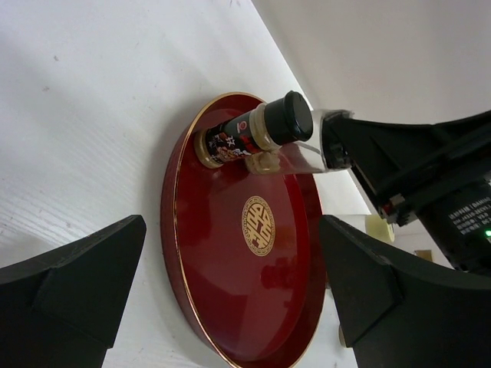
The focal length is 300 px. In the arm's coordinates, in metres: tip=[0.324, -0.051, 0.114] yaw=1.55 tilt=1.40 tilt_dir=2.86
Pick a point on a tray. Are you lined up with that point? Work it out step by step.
Tray: pixel (246, 268)
Going straight down, the gripper lands at: (113, 244)
Gap right in the picture ≈ 0.154 m
Gap up in the picture ≈ -0.001 m
Picture right, in the arm's axes = (cos(yaw), sin(yaw)) = (cos(1.55), sin(1.55)) = (0.021, 1.000)
Picture up, in the arm's axes = (-sin(yaw), cos(yaw)) = (-1.000, 0.021)
Move = gap right × picture right + gap up × picture up = 0.154 × (0.021, 1.000) + (-0.001) × (-1.000, 0.021) = (0.004, 0.154) m
Target = tip + move = (0.324, -0.051) + (0.004, 0.154) = (0.328, 0.103) m
Distance to move = √(0.004² + 0.154²) = 0.154 m
Lined up (within 0.02 m)? 0.154 ≥ 0.02, so no
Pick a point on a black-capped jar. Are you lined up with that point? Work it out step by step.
Black-capped jar: pixel (277, 123)
Going straight down, the gripper lands at: (113, 244)
Gap right in the picture ≈ 0.064 m
Gap up in the picture ≈ 0.094 m
Picture right, in the arm's axes = (cos(yaw), sin(yaw)) = (cos(1.55), sin(1.55)) = (0.021, 1.000)
Picture up, in the arm's axes = (-sin(yaw), cos(yaw)) = (-1.000, 0.021)
Move = gap right × picture right + gap up × picture up = 0.064 × (0.021, 1.000) + 0.094 × (-1.000, 0.021) = (-0.093, 0.066) m
Target = tip + move = (0.324, -0.051) + (-0.093, 0.066) = (0.231, 0.015) m
Distance to move = √((-0.093)² + 0.066²) = 0.114 m
Lined up (within 0.02 m)? 0.114 ≥ 0.02, so no
